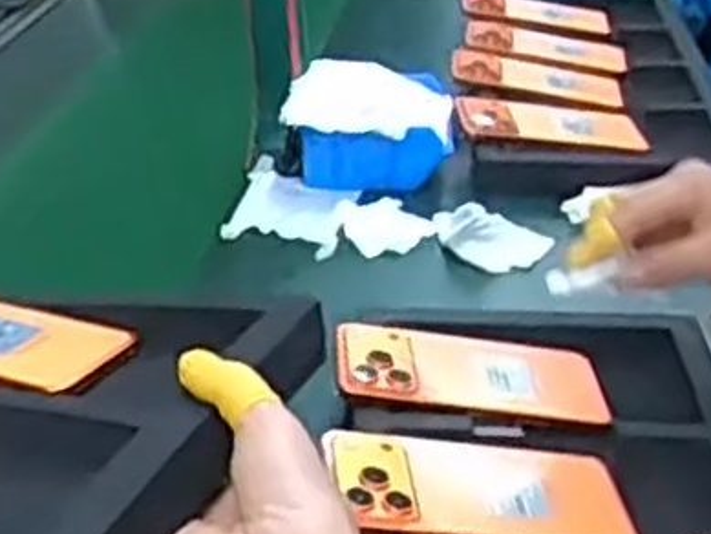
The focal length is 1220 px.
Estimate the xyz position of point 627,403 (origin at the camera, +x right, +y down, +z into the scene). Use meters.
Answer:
(0.162, 0.081, 0.787)

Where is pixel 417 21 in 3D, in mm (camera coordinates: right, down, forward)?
(71, -291, 1452)

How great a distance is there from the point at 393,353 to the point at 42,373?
0.985ft

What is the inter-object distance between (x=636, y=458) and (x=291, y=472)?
0.344 metres

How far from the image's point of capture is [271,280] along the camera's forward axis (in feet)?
3.134

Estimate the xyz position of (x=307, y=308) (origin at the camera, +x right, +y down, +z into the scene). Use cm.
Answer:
(-2.3, 1.9, 57.0)

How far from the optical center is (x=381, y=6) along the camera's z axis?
1.568m

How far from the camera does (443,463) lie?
2.368 feet

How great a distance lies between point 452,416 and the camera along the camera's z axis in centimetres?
75.7

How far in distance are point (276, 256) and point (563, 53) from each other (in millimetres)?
398

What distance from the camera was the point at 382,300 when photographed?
92.9 cm

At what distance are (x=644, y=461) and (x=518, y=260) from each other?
0.244 metres

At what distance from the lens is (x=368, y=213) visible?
3.345 ft

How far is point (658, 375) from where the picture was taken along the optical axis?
0.796 meters

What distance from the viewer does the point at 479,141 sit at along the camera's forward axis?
107.3 centimetres

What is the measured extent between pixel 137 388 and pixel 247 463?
0.272ft

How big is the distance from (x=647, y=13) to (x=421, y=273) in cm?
49.3

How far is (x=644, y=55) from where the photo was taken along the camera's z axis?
1.286m
